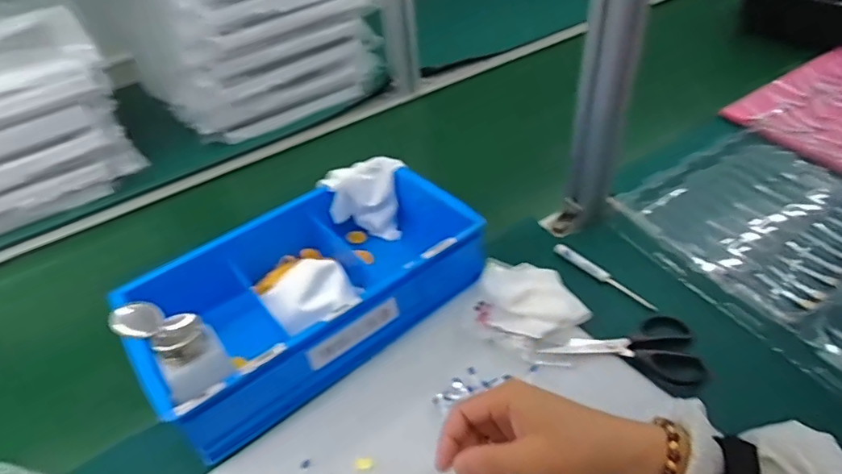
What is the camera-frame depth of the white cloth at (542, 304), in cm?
57.8
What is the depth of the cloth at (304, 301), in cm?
56.3
